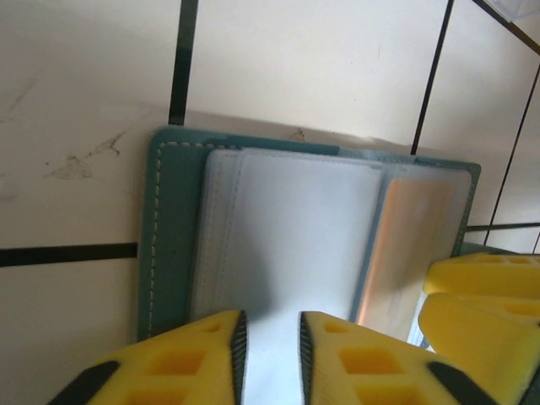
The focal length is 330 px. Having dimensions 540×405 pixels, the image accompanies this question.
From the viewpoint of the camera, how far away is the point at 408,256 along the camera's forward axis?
14.1 centimetres

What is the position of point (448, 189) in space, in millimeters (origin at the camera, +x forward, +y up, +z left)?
(144, 7, -78)

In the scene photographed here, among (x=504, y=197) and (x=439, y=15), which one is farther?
(x=504, y=197)

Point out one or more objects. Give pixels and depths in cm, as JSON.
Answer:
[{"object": "pale sleeve", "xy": [286, 245], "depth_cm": 9.8}]

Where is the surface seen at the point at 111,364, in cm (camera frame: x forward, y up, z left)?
(6.3, -3.1, 3.0)

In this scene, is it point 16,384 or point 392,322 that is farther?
point 392,322

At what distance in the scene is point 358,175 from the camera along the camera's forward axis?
107mm

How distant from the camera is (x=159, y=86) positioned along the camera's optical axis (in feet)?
0.246

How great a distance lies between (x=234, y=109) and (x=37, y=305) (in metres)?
0.064

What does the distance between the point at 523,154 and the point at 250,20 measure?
201 millimetres

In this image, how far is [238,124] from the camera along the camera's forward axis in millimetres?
88

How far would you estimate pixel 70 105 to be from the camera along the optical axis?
0.066 metres

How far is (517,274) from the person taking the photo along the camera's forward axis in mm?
142

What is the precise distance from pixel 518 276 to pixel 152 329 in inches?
5.85

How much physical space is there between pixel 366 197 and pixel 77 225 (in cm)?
8.5

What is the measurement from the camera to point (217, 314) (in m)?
0.086

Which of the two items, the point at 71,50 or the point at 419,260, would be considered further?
the point at 419,260

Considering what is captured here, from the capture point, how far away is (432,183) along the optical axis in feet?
0.441
